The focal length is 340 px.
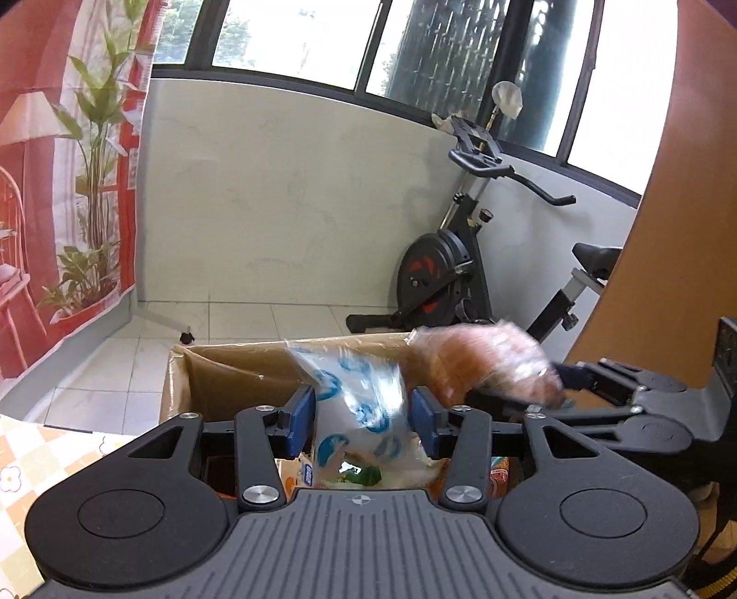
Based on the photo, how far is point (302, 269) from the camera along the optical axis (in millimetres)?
1550

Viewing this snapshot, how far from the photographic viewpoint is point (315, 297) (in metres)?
1.653

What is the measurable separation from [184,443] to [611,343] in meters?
0.621

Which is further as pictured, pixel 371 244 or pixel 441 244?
pixel 371 244

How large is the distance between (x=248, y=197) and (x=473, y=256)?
36.15 inches

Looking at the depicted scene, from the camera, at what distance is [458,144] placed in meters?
1.154

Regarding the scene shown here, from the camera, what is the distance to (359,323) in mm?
1607

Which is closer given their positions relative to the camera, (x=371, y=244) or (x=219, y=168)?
(x=219, y=168)

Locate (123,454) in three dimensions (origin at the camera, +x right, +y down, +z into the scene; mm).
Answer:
(-60, 35, 64)

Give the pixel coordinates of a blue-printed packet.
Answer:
[359, 406]

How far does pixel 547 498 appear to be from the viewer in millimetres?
53

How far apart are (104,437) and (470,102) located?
197.2 centimetres

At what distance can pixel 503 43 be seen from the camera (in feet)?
4.355

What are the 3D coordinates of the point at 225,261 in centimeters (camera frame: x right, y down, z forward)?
(-60.8, -21.2, 138.6)

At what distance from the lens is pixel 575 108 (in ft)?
3.556

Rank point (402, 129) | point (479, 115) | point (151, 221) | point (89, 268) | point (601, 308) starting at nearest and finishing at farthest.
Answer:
point (601, 308)
point (89, 268)
point (151, 221)
point (402, 129)
point (479, 115)

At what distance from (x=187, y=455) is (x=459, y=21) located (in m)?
2.013

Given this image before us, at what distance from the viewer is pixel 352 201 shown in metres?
1.464
